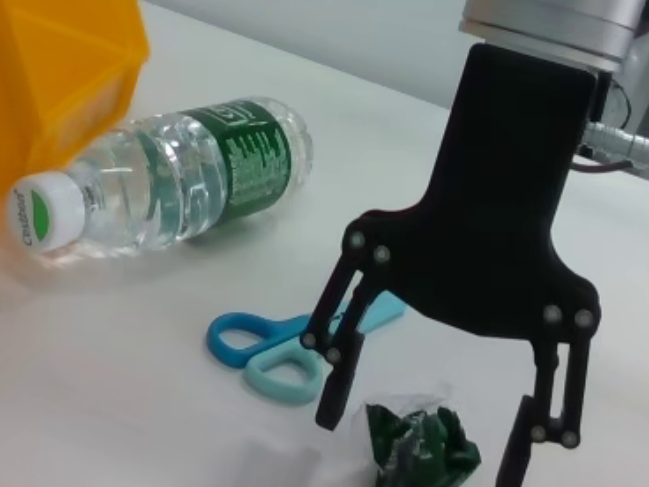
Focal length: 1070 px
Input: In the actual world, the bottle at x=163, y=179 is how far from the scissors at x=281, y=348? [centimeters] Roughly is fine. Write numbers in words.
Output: nine centimetres
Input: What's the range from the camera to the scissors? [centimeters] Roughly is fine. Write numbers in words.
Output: forty-five centimetres
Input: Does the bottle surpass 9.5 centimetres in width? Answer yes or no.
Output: no
